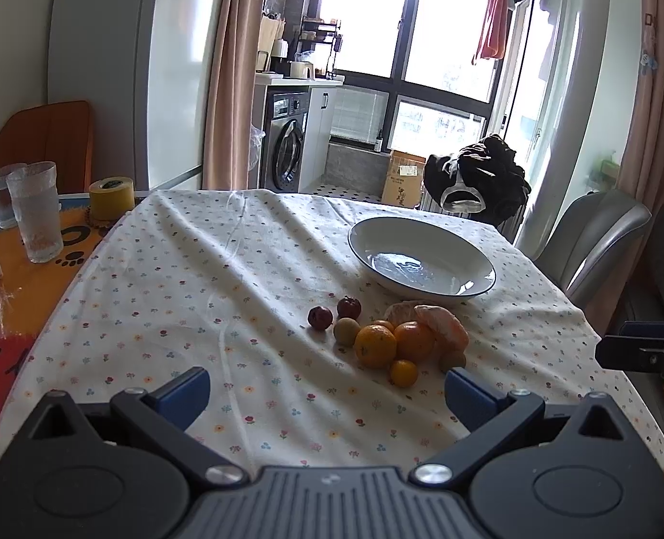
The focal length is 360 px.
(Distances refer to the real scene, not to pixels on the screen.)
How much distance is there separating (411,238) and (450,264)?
0.07 m

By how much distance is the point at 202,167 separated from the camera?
1264mm

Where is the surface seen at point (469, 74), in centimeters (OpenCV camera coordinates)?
(109.5, -156.8, 238.9)

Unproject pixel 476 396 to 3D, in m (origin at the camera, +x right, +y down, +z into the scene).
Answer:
(0.050, 0.043, 0.110)

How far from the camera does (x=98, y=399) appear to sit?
0.770 ft

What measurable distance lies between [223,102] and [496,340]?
1.22 metres

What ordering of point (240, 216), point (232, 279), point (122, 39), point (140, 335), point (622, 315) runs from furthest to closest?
1. point (622, 315)
2. point (122, 39)
3. point (240, 216)
4. point (232, 279)
5. point (140, 335)

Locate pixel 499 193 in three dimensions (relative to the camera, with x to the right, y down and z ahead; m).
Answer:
(0.645, -0.299, 1.250)

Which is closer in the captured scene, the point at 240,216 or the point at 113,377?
the point at 113,377

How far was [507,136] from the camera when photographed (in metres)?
2.02

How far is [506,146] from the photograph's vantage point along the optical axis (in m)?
1.28

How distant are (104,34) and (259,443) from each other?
1185 millimetres

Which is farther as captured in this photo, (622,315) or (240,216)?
(622,315)

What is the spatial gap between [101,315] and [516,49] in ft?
8.67

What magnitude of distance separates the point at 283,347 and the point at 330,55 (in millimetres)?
2848

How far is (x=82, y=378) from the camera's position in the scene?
24.4 cm

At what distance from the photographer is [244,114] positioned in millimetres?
1305

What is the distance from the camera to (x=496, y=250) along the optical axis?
23.80 inches

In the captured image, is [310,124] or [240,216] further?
[310,124]

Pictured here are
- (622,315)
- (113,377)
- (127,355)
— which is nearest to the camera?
(113,377)

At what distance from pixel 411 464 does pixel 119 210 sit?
21.08 inches

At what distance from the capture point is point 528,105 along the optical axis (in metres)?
1.77

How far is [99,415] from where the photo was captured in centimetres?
7.4
